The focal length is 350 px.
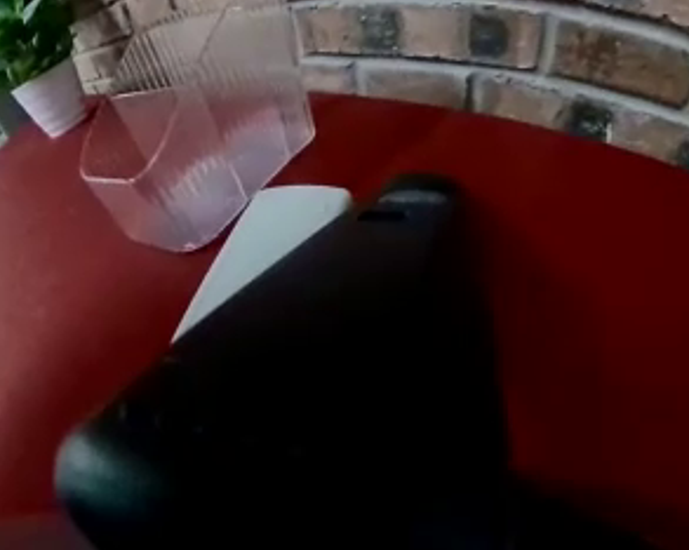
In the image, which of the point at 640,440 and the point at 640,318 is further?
the point at 640,318

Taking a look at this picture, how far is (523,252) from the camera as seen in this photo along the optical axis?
0.162 metres

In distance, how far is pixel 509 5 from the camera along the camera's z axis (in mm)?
219

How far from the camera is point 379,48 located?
1.001ft

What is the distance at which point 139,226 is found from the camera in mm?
206

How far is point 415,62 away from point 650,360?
0.997 feet

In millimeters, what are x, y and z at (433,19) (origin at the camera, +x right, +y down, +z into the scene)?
(69, -217, 259)

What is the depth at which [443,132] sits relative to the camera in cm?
24.8

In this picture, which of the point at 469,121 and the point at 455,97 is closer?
the point at 469,121

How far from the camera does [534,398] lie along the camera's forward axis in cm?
11.6

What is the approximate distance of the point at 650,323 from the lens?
122 mm

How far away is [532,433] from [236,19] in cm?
24.4

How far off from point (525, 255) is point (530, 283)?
18mm

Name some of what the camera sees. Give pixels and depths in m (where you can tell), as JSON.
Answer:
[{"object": "empty clear bin", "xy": [198, 135]}, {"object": "plant", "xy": [19, 29]}, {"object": "white remote", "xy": [257, 245], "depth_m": 0.177}, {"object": "black remote", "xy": [330, 391]}]

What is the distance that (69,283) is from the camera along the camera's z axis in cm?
22.1

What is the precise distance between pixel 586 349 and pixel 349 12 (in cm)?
33.9

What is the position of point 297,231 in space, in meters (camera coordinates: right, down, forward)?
(-0.024, -0.022, 0.178)

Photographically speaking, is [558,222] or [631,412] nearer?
[631,412]
